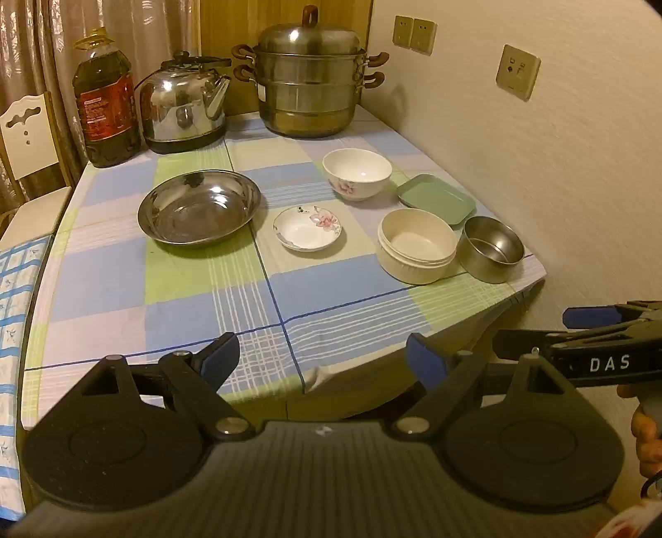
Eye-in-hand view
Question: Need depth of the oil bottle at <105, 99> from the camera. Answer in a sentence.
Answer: In camera coordinates, the oil bottle at <105, 99> has a depth of 0.506 m.

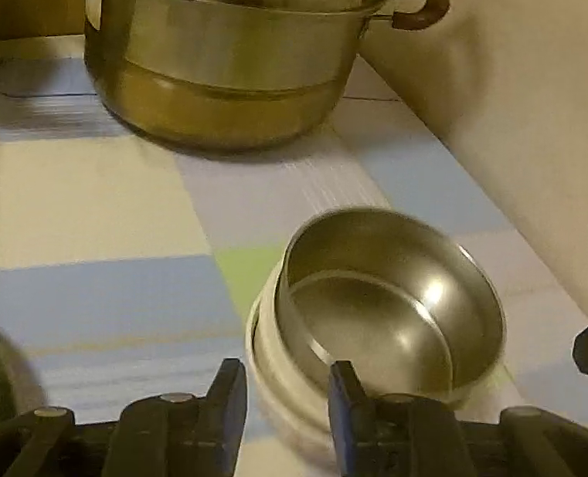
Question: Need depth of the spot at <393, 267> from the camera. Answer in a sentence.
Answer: In camera coordinates, the spot at <393, 267> has a depth of 0.319 m.

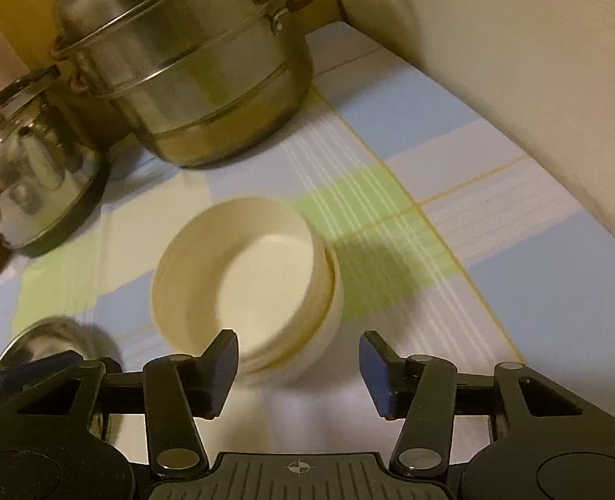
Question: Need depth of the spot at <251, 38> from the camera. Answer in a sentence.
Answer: In camera coordinates, the spot at <251, 38> has a depth of 0.389 m.

